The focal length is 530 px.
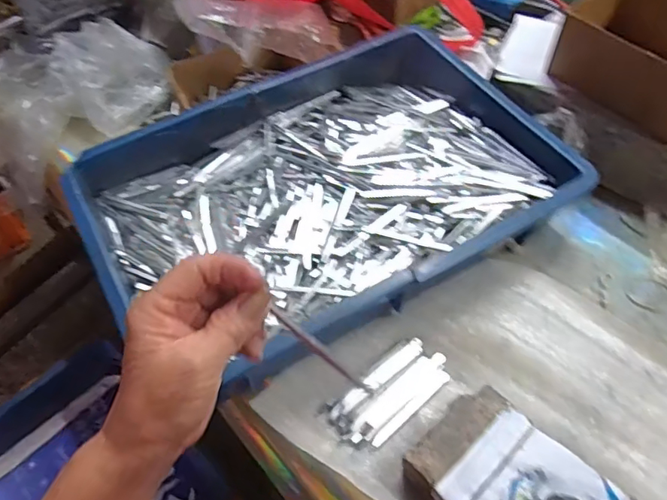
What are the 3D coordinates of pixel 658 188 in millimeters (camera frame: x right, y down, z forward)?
(313, -59, 529)

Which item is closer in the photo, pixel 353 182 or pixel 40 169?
pixel 353 182

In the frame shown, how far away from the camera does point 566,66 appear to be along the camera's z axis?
54.5 centimetres

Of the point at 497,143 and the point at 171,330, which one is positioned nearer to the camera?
the point at 171,330

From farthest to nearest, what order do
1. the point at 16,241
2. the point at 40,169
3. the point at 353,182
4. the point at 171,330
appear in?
1. the point at 16,241
2. the point at 40,169
3. the point at 353,182
4. the point at 171,330

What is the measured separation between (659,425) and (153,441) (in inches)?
15.10

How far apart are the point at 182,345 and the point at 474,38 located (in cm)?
56.5

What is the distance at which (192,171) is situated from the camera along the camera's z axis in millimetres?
556

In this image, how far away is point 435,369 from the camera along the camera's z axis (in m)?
0.455

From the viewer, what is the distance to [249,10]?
0.558 metres

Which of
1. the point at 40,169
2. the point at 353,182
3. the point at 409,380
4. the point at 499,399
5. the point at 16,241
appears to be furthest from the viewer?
the point at 16,241

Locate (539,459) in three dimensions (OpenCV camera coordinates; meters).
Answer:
(0.145, 0.147, 0.381)

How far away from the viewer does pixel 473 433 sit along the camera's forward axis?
391 millimetres

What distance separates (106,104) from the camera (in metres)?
0.630

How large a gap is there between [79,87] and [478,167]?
457 mm

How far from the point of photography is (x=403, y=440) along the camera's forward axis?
42.5 centimetres

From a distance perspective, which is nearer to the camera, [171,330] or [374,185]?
[171,330]

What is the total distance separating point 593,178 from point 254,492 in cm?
51.6

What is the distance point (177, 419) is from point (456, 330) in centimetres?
28.1

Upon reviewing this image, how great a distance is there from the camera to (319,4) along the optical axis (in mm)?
649

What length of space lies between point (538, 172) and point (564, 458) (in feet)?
0.875

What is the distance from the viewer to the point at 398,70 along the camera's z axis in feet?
2.045

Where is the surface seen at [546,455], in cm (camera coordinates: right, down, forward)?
(15.0, 14.5, 38.3)
